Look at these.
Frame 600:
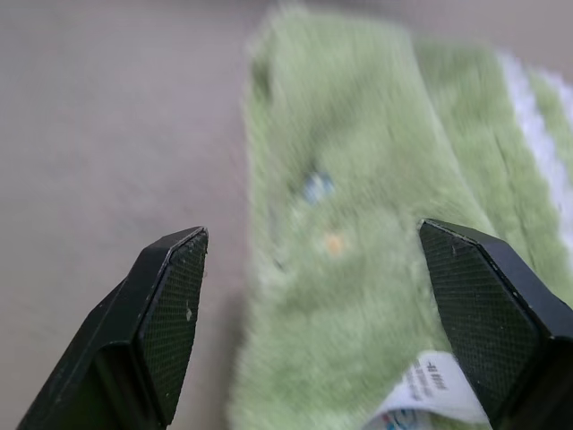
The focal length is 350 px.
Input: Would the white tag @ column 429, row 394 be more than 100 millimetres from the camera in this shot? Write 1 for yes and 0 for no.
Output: 0
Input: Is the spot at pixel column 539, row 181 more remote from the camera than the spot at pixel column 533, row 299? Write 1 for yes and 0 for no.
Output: 1
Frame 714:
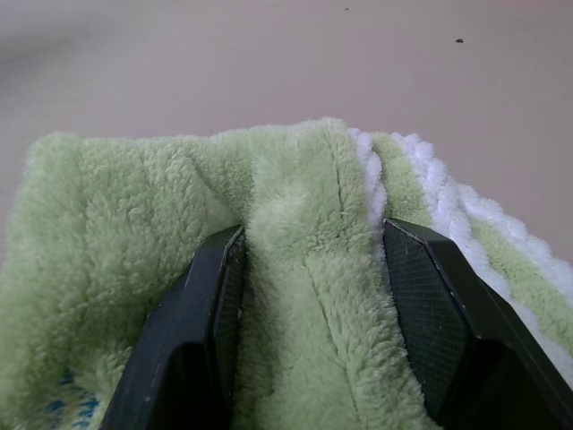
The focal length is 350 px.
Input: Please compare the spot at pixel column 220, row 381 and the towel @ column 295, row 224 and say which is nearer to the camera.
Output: the spot at pixel column 220, row 381
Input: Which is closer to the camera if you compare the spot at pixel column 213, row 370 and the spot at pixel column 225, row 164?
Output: the spot at pixel column 213, row 370
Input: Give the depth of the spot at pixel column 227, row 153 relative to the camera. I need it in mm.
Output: 105 millimetres
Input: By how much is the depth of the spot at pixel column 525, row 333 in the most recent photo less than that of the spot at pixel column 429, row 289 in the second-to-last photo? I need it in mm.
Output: 35 millimetres
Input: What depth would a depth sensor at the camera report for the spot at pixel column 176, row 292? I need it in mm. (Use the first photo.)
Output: 75 millimetres
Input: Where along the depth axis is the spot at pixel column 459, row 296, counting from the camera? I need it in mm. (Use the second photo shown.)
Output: 63 millimetres
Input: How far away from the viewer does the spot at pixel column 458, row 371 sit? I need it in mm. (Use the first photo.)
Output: 83 millimetres
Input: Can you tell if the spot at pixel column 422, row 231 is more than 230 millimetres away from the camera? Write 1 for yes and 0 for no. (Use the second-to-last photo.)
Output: 0
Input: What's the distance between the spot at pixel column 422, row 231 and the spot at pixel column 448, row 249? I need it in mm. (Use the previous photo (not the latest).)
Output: 12 millimetres
